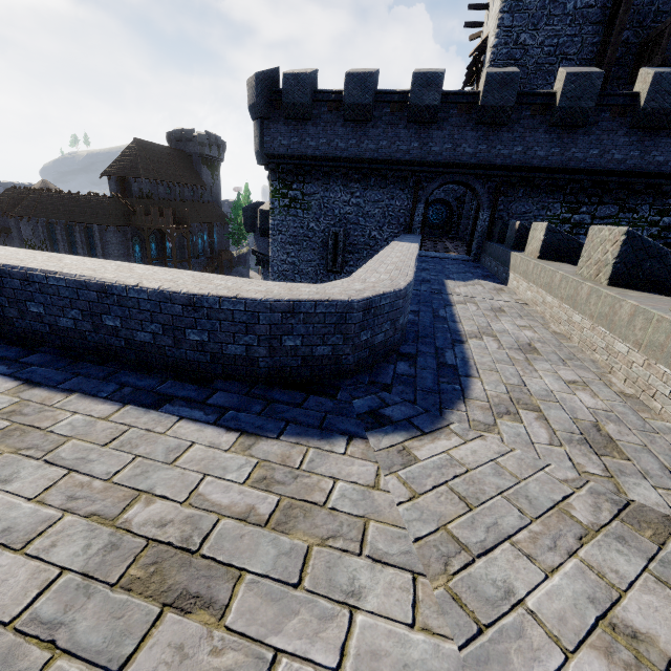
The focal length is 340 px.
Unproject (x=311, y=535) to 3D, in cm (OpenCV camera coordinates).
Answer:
(-15, 129, 217)

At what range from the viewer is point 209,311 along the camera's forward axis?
11.9 ft

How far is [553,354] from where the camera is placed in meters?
5.45

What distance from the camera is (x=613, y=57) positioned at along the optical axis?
15.7 m

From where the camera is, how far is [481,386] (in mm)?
4250

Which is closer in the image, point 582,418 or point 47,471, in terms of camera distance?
point 47,471

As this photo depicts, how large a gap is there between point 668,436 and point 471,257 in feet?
50.3

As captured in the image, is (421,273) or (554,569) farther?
(421,273)

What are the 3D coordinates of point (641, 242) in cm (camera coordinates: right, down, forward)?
(509, -154, 559)

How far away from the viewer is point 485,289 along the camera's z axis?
400 inches

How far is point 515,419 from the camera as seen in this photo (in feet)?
11.9

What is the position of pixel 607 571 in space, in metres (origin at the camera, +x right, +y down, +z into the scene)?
(1.67, 1.45, 2.06)

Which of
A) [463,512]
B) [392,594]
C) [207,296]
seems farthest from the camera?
[207,296]

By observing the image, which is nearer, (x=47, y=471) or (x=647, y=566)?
(x=647, y=566)

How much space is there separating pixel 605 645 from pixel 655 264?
6248 mm

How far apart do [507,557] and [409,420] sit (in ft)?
4.88

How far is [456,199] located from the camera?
32.4m

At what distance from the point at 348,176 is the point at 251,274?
64654mm

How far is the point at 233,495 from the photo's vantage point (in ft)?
7.88

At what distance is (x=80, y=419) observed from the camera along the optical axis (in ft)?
9.94

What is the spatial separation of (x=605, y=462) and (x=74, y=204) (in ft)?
183

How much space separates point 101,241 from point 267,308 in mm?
49476

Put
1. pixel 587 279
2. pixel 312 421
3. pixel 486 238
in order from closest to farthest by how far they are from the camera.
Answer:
pixel 312 421
pixel 587 279
pixel 486 238
